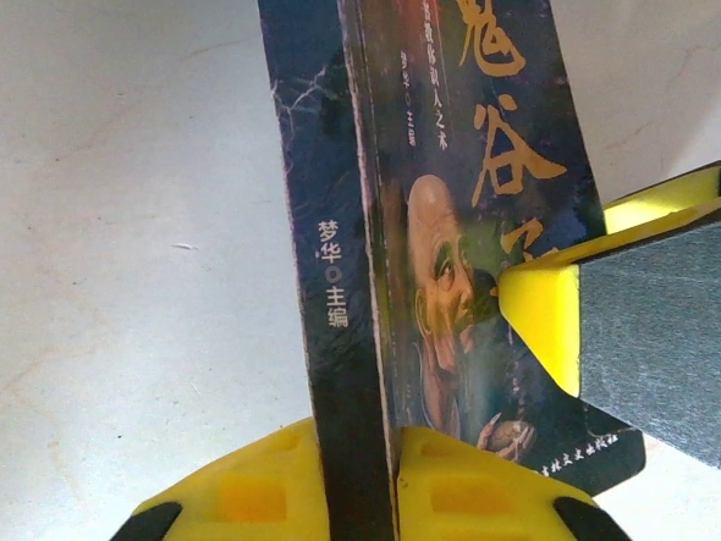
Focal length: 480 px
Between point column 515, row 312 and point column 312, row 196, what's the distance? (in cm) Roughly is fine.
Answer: My estimate is 9 cm.
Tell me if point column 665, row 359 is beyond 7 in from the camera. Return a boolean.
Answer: False
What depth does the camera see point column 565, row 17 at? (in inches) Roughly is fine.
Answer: Maybe 8 in.
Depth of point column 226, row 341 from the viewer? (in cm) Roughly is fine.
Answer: Somewhere near 14 cm.
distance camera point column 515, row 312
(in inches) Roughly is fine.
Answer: That's 5 in.
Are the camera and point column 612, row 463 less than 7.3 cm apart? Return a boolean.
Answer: False
